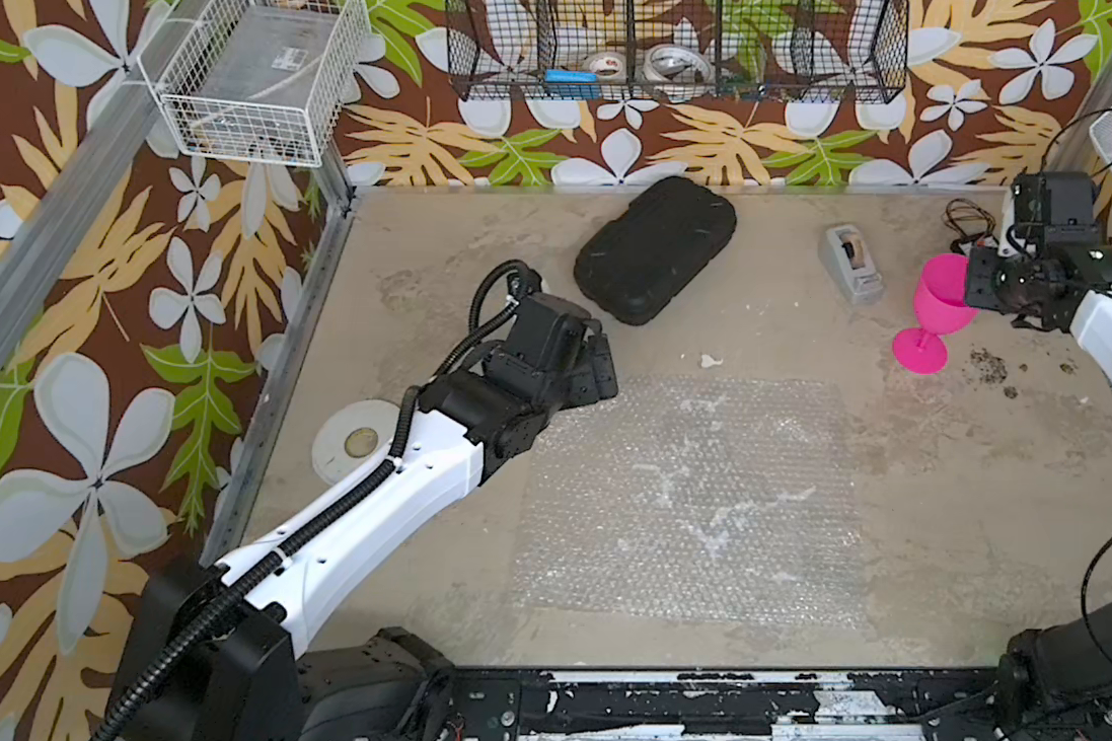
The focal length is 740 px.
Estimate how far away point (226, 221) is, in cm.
95.6
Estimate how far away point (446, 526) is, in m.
0.89
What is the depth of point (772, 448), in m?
0.95
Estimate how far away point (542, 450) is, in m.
0.94
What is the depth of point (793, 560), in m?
0.86
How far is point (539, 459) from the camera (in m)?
0.93
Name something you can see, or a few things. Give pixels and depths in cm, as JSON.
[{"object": "black base mounting rail", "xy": [953, 715], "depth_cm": 75.4}, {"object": "grey white small device", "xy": [858, 272], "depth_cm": 108.4}, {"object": "black wire basket", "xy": [699, 19], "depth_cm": 99.6}, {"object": "black hard plastic case", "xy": [633, 268], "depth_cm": 106.3}]
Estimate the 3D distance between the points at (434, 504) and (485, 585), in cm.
36.3
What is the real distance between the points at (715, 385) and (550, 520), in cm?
27.4
